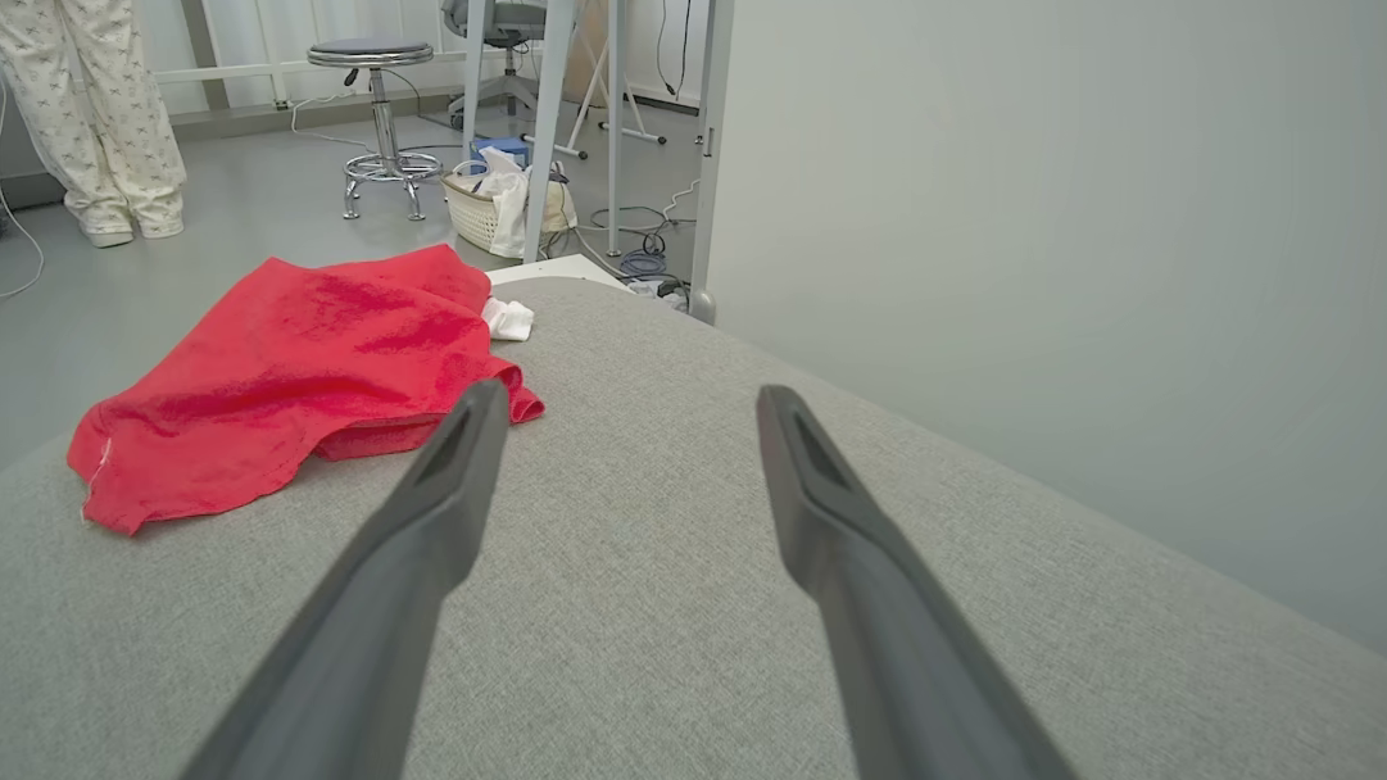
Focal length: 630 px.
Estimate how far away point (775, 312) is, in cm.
77.3
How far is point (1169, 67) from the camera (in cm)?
41.3
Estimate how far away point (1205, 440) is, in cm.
46.4
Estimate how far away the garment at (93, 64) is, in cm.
135.1
